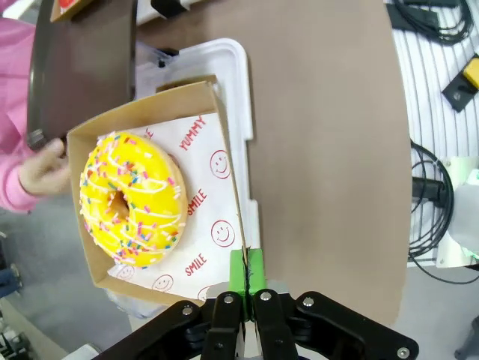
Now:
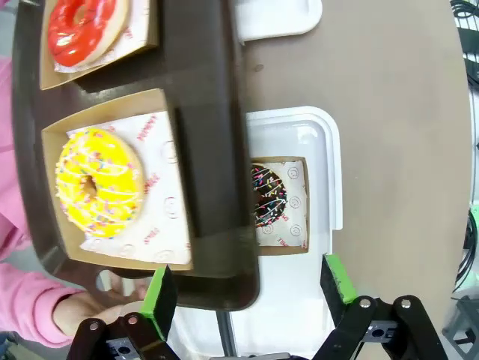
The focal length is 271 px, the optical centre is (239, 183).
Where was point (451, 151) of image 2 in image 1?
[373, 69]
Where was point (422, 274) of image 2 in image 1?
[359, 207]
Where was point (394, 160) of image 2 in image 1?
[306, 78]
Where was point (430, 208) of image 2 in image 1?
[355, 127]
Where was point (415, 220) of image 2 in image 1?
[337, 138]
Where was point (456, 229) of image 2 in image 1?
[395, 153]
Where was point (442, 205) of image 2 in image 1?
[370, 123]
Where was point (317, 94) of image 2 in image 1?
[237, 34]
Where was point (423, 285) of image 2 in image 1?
[363, 222]
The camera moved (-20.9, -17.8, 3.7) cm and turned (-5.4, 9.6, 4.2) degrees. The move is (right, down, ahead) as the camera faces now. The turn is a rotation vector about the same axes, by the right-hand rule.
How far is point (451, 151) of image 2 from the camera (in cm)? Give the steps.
Same point in image 1: (373, 69)
Lens distortion: too large to triangulate
Estimated depth ~ 34.0 cm
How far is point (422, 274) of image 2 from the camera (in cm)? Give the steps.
Same point in image 1: (359, 207)
Lens distortion: too large to triangulate
Estimated depth ~ 39.0 cm
